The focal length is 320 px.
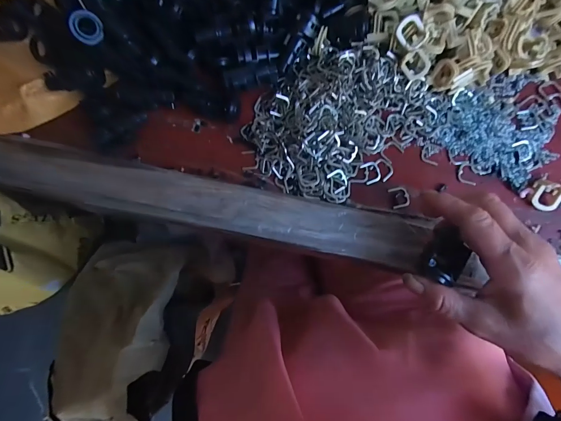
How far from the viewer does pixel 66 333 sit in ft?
1.940

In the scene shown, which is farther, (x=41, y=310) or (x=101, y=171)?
(x=41, y=310)

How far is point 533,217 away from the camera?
0.275m

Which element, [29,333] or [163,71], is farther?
[29,333]

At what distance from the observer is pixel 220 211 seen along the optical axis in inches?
11.00

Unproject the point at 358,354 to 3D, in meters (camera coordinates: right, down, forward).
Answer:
(0.070, 0.130, 0.284)

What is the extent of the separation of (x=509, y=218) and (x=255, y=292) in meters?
0.302

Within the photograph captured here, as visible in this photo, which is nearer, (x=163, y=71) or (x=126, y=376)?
(x=163, y=71)

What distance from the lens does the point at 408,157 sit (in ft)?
0.958

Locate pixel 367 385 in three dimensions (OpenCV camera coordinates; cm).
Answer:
(7.1, 14.3, 25.7)

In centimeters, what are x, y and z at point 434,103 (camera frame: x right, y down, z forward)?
(14.5, -10.0, 29.7)

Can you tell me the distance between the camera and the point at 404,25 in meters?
0.270

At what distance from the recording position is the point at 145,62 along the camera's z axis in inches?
11.70

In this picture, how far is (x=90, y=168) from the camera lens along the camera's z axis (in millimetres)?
295

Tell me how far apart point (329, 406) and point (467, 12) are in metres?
0.351

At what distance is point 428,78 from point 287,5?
0.155 metres

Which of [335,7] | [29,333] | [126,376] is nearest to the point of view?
[335,7]

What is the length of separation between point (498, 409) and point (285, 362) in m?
0.176

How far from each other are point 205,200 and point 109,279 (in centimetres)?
56.2

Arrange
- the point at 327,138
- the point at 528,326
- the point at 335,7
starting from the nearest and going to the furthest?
the point at 528,326 < the point at 327,138 < the point at 335,7

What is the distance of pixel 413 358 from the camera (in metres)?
0.276

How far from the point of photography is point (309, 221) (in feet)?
0.884

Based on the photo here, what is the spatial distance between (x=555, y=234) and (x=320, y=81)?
24.5 centimetres
